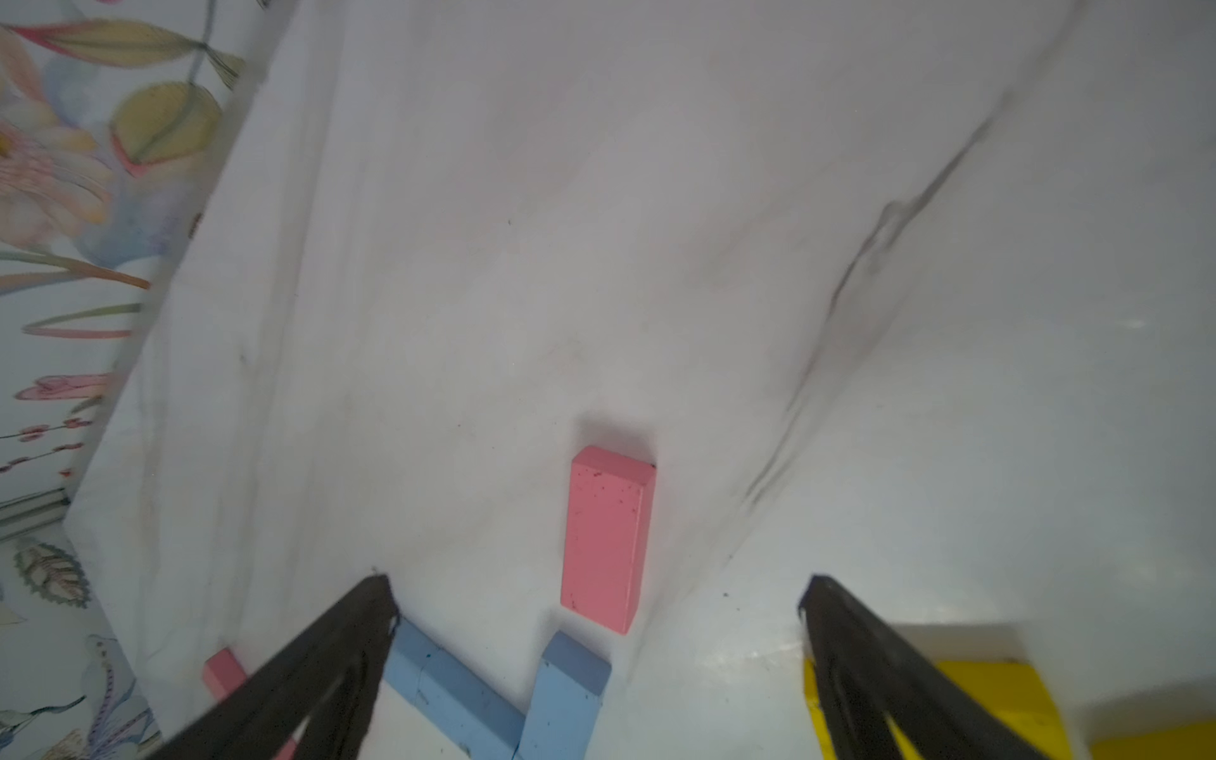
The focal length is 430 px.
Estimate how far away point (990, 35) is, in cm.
10.2
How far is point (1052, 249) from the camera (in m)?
0.10
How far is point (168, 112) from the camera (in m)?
0.26
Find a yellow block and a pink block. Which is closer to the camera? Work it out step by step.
Yellow block: at (1002, 684), depth ≈ 11.8 cm
Pink block: at (610, 479), depth ≈ 15.2 cm
Comparison: 11.8 < 15.2
Closer to the camera: yellow block
